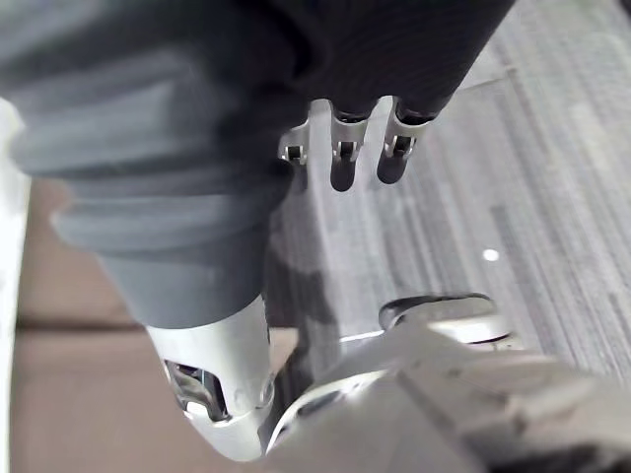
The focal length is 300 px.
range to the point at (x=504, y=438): 12 cm
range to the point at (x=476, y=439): 12 cm
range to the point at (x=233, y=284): 7 cm
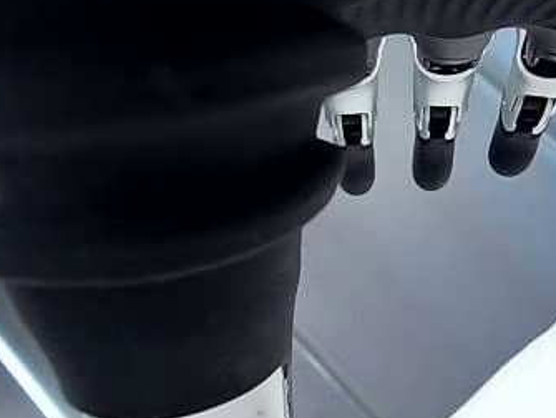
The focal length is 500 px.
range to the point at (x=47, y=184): 6 cm
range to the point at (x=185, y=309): 6 cm
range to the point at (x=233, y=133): 5 cm
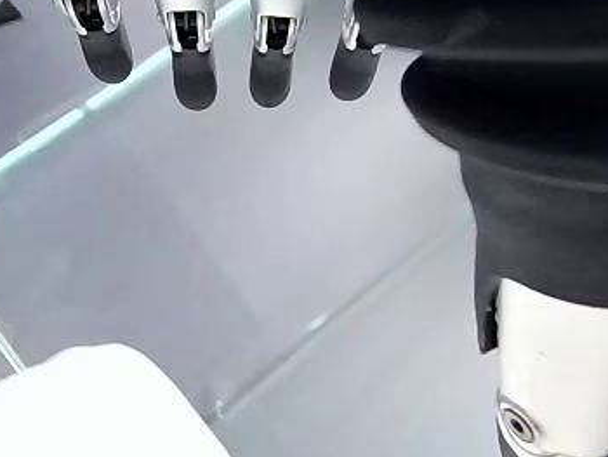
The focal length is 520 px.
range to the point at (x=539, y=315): 12 cm
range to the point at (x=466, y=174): 8 cm
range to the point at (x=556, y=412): 14 cm
